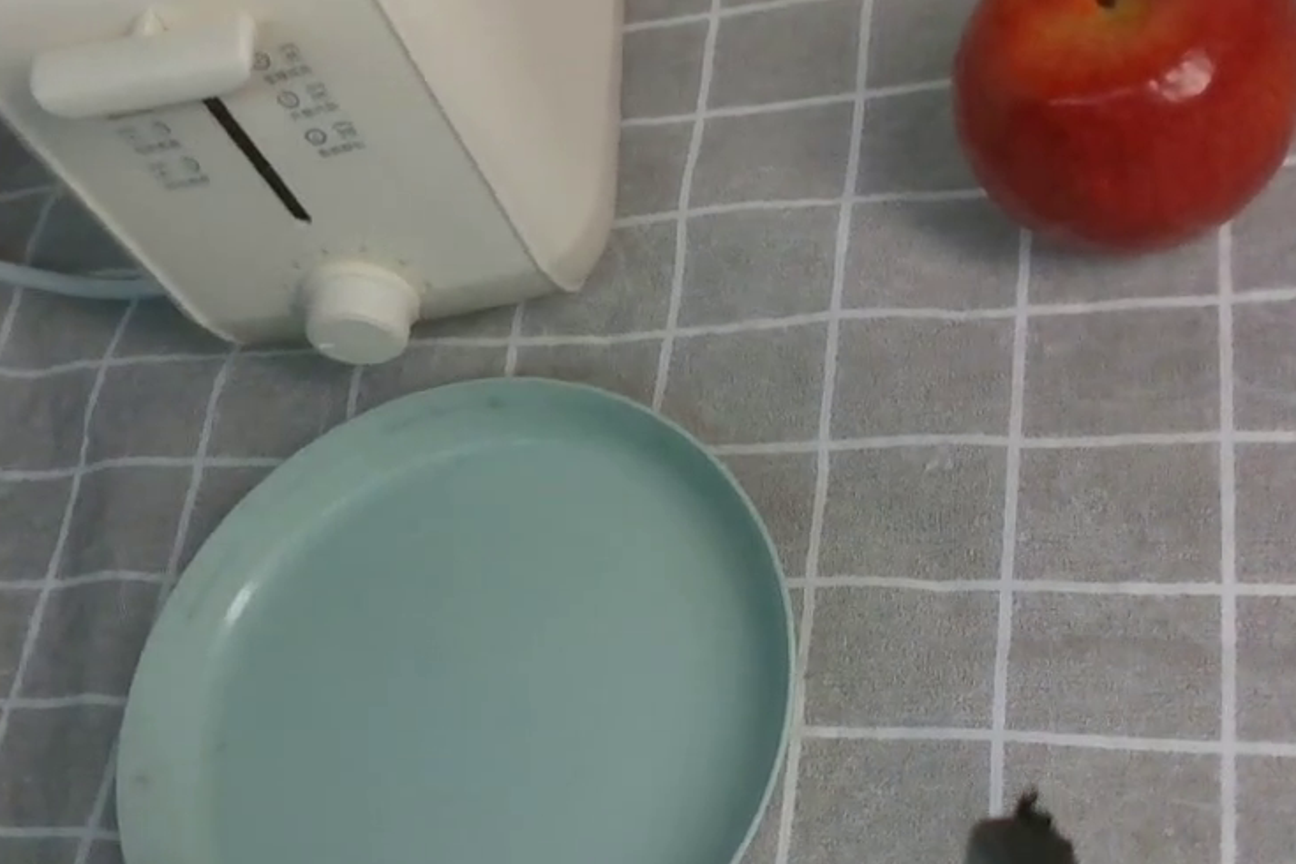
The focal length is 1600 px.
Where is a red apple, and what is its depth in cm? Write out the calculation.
Location: (1138, 39)
Edges: (971, 20), (1295, 128)
Apparent size = √((1295 − 971)² + (128 − 20)²) = 342 px
Physical size ≈ 7.7 cm
Depth = focal length × physical size ÷ apparent size = 1600 × 7.7 ÷ 342 = 36.0 cm
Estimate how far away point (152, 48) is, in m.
0.350
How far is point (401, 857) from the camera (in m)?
0.407
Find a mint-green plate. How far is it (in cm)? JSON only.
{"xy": [455, 718], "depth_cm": 41.9}
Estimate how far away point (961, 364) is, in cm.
41.2
